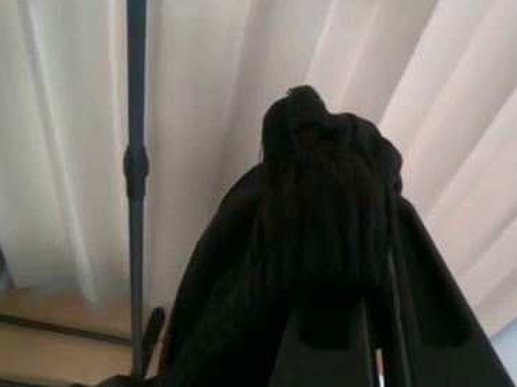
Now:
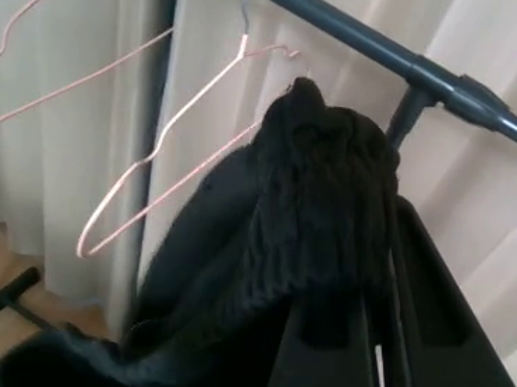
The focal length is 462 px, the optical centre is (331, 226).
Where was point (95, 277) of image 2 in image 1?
out of view
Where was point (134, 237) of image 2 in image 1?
out of view
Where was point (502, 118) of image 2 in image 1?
out of view
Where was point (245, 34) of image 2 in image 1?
out of view
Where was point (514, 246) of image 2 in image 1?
[330, 55]
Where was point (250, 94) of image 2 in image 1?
out of view
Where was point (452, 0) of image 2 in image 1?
out of view
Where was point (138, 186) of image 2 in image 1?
out of view
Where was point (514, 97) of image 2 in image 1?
out of view
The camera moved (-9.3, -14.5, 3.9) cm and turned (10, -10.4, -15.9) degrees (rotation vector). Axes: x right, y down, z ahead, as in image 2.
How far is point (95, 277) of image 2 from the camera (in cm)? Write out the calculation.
In image 1: out of view, so can't triangulate
Depth: about 132.0 cm
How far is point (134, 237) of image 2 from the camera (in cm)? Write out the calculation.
In image 1: out of view, so can't triangulate
Depth: about 106.0 cm
